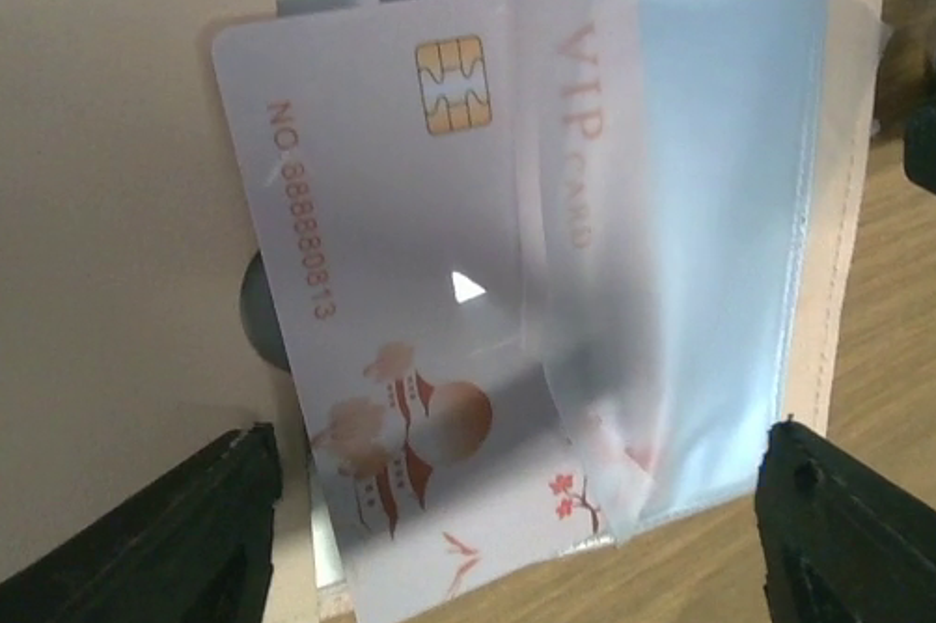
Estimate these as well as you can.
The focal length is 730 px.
Prompt: Does the distance from the fingertips to the white VIP card at (377, 118), in a straight line, come to more than 1.2 inches? (Y/N)
Response: Y

Prompt: The white VIP card at (377, 118) is the target. Which way does the beige card holder at (84, 249) have to move in the image to reach it, right or left?
Response: right

Prompt: in the photo, does the white VIP card at (377, 118) have to go down or up to get to the beige card holder at (84, 249)?
Response: down

